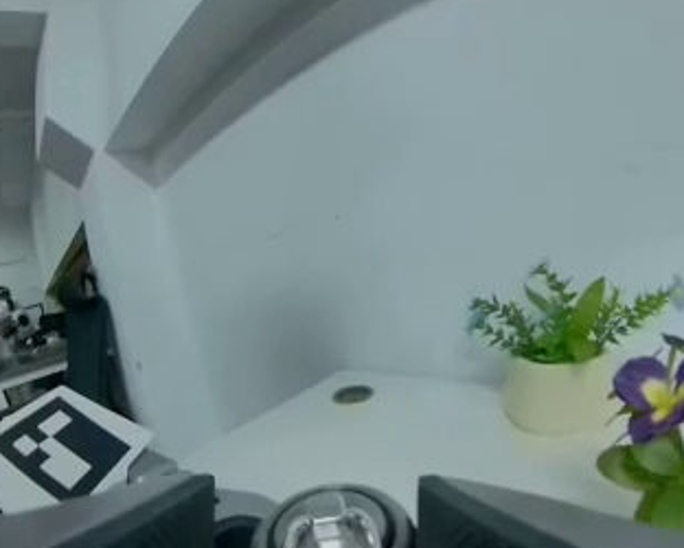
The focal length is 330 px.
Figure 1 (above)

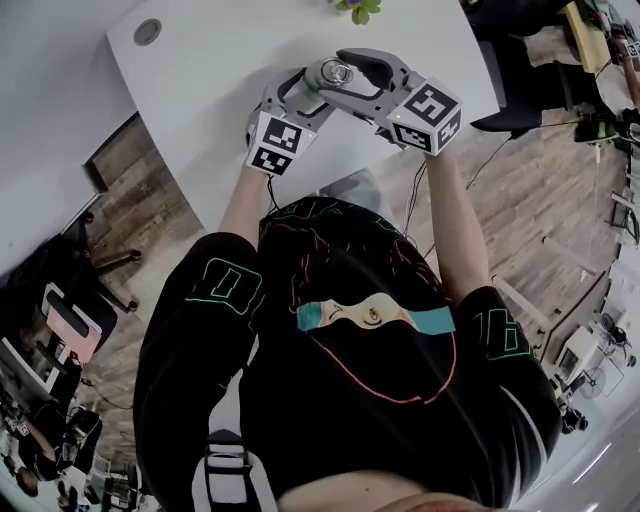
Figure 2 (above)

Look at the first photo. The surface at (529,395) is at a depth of 31.5 centimeters.
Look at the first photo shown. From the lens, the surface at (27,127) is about 256.3 centimeters away.
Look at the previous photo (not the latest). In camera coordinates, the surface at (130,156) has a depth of 96.1 centimeters.
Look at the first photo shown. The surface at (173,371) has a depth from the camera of 102.1 centimeters.
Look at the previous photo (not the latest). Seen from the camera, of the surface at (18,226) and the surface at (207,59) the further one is the surface at (18,226).
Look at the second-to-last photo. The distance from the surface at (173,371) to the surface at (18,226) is 434.9 centimeters.
